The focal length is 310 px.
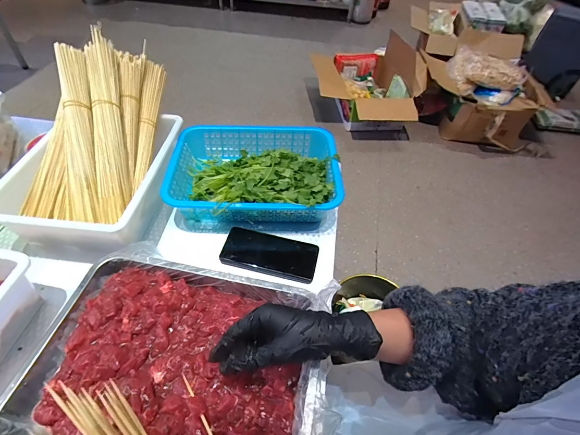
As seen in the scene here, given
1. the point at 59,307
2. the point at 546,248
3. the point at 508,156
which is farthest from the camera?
the point at 508,156

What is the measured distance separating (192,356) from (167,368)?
0.110 feet

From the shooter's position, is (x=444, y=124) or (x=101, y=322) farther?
(x=444, y=124)

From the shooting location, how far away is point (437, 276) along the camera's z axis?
117.8cm

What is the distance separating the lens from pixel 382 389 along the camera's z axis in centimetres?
44.9

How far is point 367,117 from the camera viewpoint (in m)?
1.68

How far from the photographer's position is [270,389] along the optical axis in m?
0.38

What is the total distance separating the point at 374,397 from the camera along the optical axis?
44.9 cm

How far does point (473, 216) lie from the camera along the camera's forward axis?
1.48 metres

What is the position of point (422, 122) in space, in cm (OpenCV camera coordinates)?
(79.8, -57.3, 194.4)

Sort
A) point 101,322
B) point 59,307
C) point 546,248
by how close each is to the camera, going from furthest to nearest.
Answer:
1. point 546,248
2. point 59,307
3. point 101,322

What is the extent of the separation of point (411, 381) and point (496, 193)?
156.2cm

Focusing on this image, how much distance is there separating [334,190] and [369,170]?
1.11 metres

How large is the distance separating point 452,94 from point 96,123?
71.10 inches

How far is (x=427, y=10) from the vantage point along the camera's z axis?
2376 millimetres

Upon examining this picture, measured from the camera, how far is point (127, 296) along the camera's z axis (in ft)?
1.39

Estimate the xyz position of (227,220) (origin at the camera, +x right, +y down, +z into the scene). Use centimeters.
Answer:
(-11.5, 0.5, 56.1)

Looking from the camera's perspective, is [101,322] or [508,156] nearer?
[101,322]

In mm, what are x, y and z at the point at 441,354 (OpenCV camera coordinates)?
(154, 141, 325)

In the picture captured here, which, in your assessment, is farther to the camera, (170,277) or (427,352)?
(170,277)

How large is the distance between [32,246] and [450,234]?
4.740 feet

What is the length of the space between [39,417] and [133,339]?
0.12 metres

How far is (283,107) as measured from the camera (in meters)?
1.98
